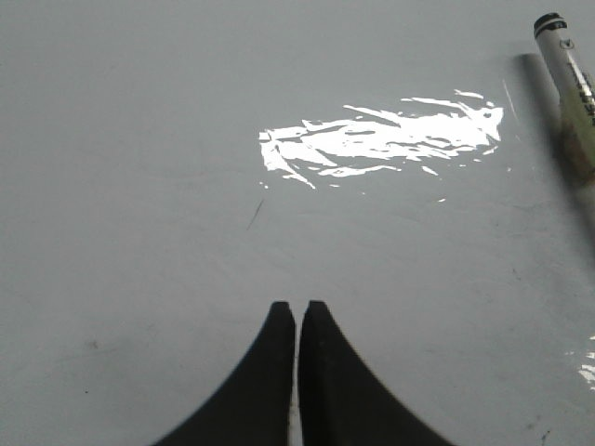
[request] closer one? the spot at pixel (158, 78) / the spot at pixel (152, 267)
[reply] The spot at pixel (152, 267).
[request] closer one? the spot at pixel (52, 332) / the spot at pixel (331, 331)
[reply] The spot at pixel (331, 331).
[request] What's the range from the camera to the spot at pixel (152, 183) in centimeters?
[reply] 22.4cm.
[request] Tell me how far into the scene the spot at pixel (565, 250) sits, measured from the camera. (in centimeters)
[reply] 22.0cm.
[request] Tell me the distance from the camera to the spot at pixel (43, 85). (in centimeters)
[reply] 24.2cm.
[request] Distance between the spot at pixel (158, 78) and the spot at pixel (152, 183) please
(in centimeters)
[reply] 6.2cm.
